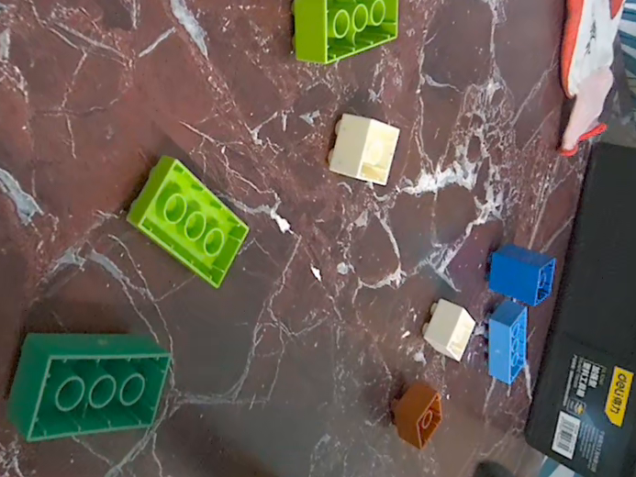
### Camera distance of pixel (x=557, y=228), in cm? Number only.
73.2

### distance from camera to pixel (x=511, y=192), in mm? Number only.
610

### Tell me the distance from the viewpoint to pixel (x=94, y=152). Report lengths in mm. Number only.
237

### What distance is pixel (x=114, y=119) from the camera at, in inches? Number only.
9.4

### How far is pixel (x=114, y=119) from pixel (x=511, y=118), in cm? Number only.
40.9

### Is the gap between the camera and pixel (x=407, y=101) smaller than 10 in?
nope

